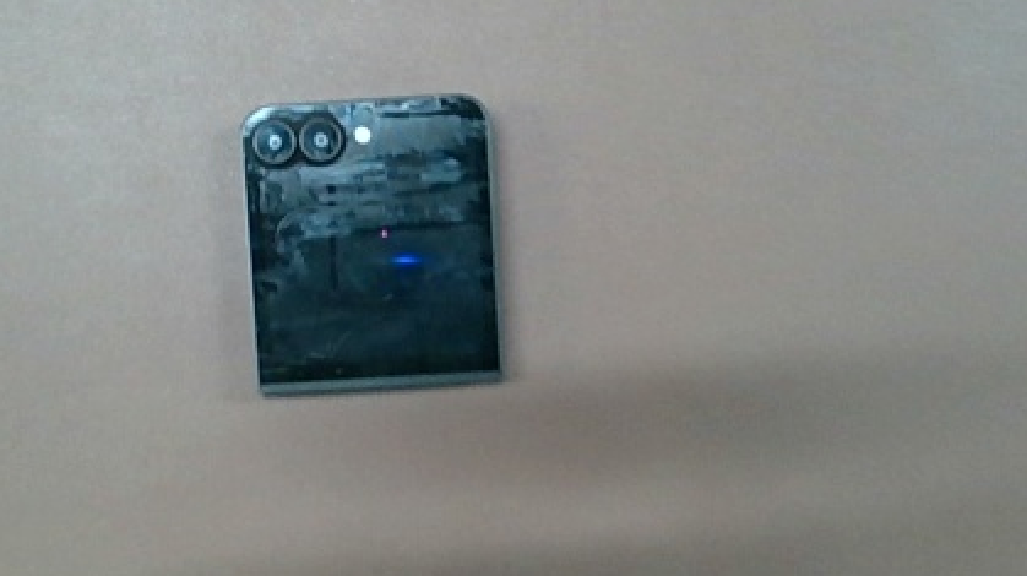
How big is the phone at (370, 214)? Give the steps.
True size ~ 8.3 cm
Edges: (363, 102), (381, 388)
Size in the image = sqrt((381 - 363)**2 + (388 - 102)**2) = 287 px
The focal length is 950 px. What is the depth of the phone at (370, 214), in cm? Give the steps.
Distance = focal length * true size / size in the image = 950 * 8.3 / 287 = 27.5 cm
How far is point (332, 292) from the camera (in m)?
0.275
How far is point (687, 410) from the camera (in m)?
0.286
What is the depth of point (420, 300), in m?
0.275
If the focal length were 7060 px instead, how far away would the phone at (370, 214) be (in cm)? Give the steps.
Distance = focal length * true size / size in the image = 7060 * 8.3 / 287 = 204.2 cm
